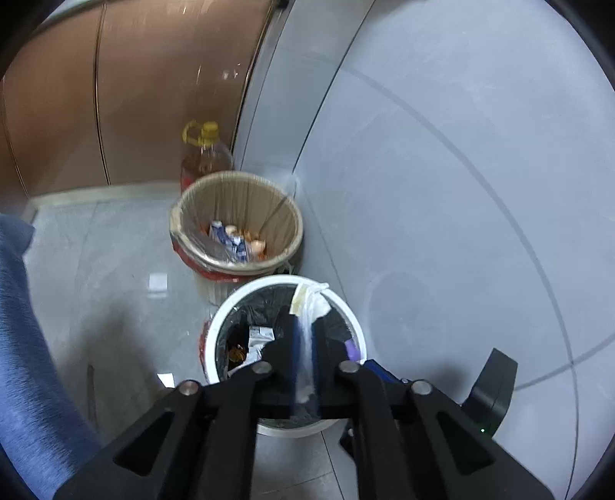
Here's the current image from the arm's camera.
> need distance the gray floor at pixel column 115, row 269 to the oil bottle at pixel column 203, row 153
444 mm.
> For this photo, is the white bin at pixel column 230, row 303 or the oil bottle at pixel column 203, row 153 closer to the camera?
The white bin.
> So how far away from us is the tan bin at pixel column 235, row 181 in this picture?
543 mm.
